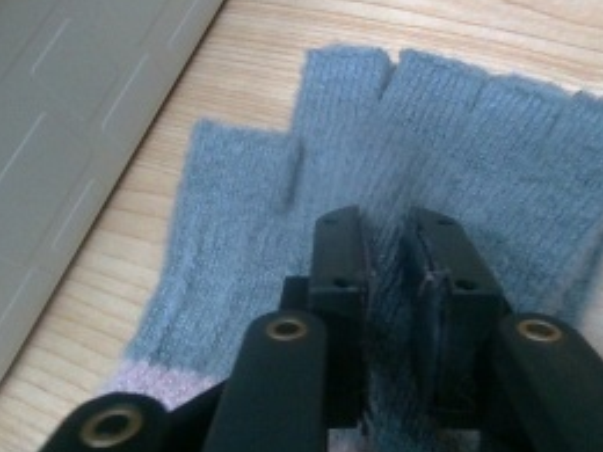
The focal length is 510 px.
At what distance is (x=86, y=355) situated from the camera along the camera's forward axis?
15.1 centimetres

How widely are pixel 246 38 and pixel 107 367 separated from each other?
12.2cm

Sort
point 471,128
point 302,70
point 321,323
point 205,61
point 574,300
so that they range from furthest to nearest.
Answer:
point 205,61
point 302,70
point 471,128
point 574,300
point 321,323

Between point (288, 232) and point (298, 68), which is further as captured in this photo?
point (298, 68)

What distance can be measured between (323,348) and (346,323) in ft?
0.04

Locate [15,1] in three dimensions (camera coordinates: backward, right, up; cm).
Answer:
(-12.3, -6.8, 5.3)

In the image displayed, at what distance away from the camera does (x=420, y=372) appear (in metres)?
0.08

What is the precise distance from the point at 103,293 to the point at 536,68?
0.15 metres

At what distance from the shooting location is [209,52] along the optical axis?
19.0cm

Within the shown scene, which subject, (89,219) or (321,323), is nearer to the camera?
(321,323)

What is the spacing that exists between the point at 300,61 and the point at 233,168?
5.1cm

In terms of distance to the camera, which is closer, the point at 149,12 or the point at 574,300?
the point at 574,300

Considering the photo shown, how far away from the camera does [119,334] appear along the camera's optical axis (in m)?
0.15

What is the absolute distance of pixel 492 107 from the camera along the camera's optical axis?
12.7cm

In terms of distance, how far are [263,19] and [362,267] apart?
0.454ft

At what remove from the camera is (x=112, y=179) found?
16.9 cm

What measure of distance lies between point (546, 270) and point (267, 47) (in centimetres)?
12.6

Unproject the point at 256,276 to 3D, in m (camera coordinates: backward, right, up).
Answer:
(-0.130, -0.011, -0.013)

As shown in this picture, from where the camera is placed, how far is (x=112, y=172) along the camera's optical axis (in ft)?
0.55

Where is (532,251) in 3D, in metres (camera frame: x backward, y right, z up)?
(-0.103, 0.048, -0.005)

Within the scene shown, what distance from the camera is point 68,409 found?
0.477 feet

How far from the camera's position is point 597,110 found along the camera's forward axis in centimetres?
11.4

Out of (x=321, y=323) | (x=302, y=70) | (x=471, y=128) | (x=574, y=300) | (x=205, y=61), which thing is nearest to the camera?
(x=321, y=323)
